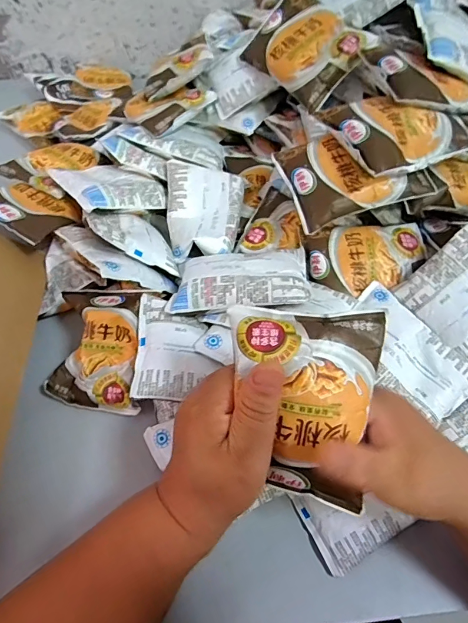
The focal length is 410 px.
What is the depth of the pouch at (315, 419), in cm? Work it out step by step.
Edges: (357, 312), (357, 514)
Physical size ~ 12.5 cm
Size in pixels = 514 - 312 = 202 px
Depth = focal length * physical size / size in pixels = 410 * 12.5 / 202 = 25.4 cm
